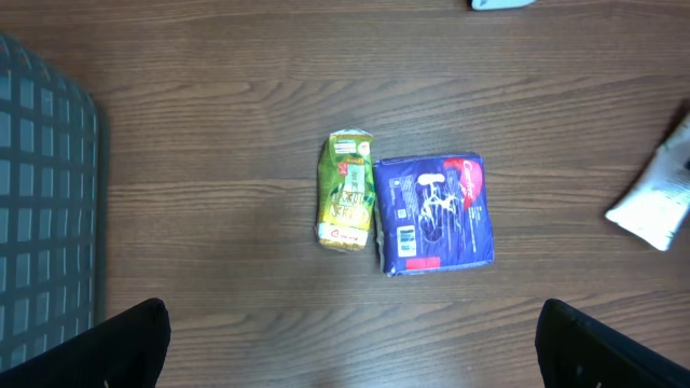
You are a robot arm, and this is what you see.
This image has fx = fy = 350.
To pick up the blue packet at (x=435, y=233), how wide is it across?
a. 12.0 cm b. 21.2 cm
a
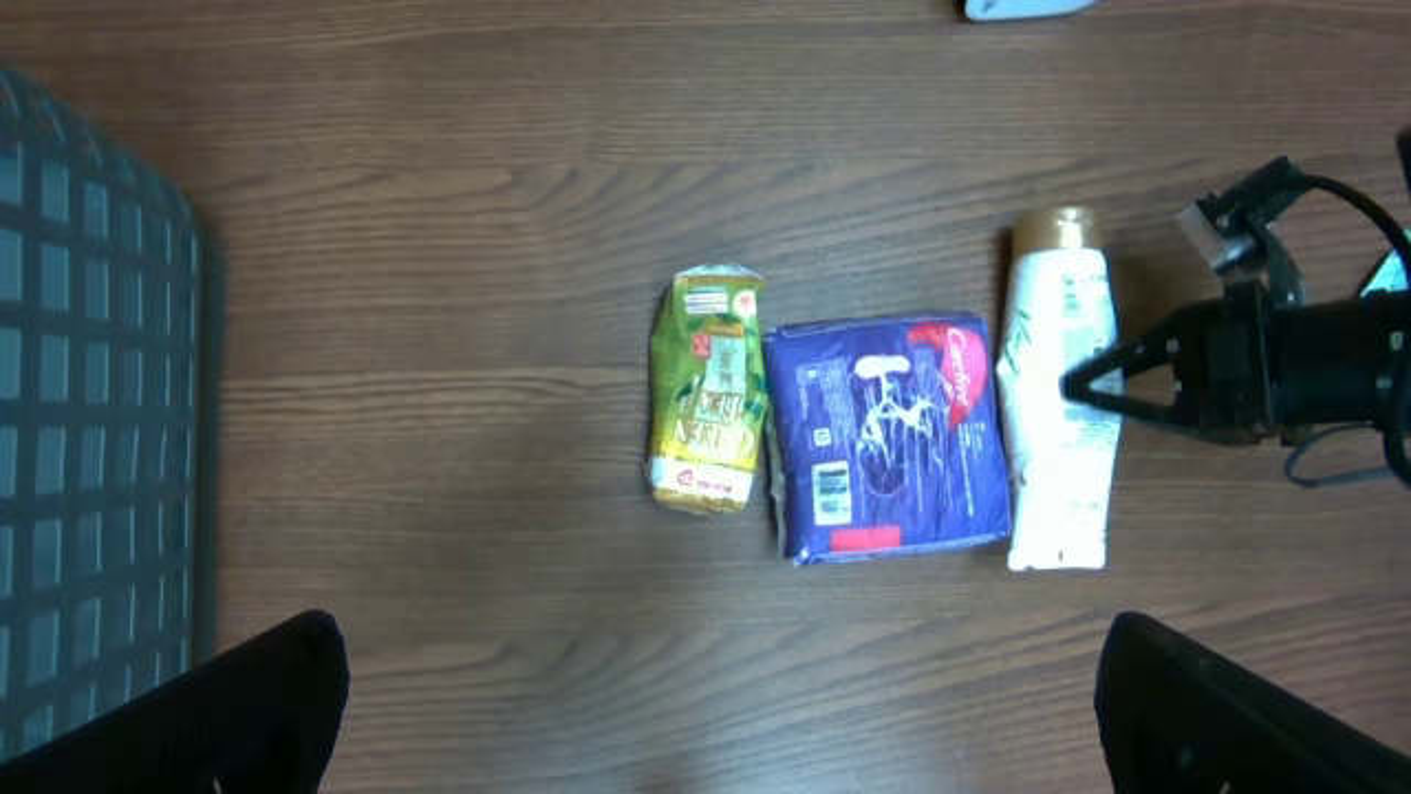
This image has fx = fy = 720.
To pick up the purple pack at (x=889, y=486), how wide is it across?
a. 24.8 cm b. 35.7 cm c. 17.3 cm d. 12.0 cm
d
